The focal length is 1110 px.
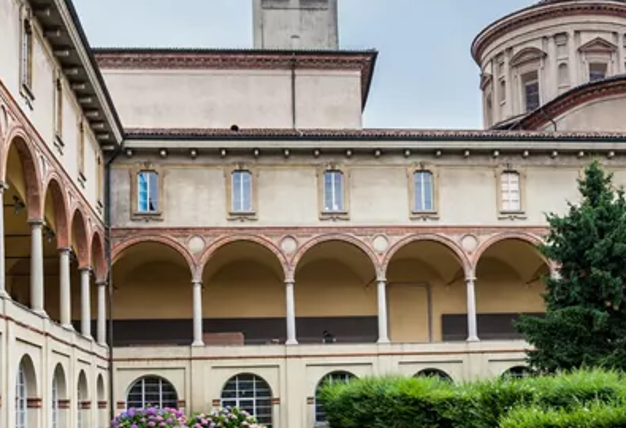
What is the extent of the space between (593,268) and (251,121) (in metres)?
15.6

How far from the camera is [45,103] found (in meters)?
23.0

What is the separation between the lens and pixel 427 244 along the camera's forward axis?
37.4 metres

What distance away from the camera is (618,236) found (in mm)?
27556

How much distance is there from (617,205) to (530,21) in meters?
22.5

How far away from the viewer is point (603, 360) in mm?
26494

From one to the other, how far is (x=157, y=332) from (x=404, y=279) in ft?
28.6

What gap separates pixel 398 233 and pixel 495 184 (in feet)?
11.5

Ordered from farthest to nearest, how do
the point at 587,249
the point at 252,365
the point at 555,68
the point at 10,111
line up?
the point at 555,68, the point at 252,365, the point at 587,249, the point at 10,111

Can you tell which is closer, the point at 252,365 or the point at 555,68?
the point at 252,365

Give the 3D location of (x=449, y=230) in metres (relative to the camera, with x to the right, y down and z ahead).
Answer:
(4.31, 0.53, 35.02)

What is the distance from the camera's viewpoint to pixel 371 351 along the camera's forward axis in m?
34.3

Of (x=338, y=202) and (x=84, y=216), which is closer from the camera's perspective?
(x=84, y=216)

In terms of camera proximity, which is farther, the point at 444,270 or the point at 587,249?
the point at 444,270

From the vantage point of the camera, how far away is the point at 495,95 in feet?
168

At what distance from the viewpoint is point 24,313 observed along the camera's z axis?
2051cm

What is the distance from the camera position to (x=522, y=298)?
1542 inches

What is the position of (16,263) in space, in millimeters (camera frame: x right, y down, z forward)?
(-9767, 1646, 36808)

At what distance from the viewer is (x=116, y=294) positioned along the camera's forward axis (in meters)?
37.2

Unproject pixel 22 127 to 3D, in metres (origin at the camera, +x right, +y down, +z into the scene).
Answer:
(-5.28, -1.57, 20.35)

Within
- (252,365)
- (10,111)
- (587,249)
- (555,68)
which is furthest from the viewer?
(555,68)

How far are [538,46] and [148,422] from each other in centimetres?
3486

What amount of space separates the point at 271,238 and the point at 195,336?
3792 millimetres
